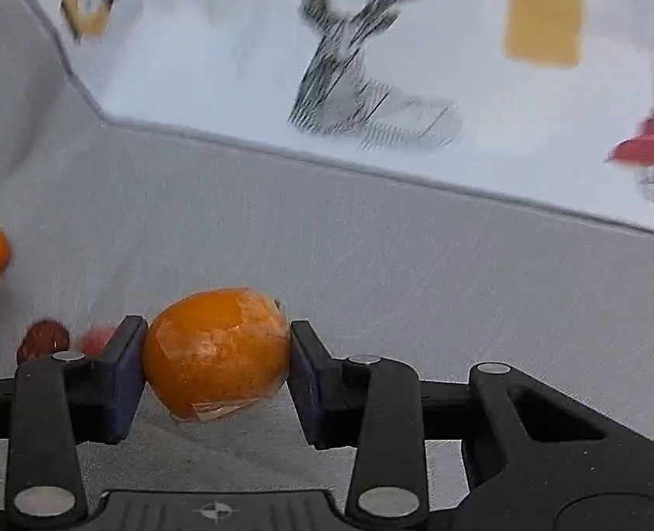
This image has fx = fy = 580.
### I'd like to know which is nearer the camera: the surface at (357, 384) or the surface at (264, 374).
The surface at (357, 384) sits closer.

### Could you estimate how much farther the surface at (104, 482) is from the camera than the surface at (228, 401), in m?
Roughly 0.107 meters.

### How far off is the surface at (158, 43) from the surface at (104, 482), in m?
Estimated: 0.363 meters.

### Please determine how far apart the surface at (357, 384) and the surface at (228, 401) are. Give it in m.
0.037 meters or so.

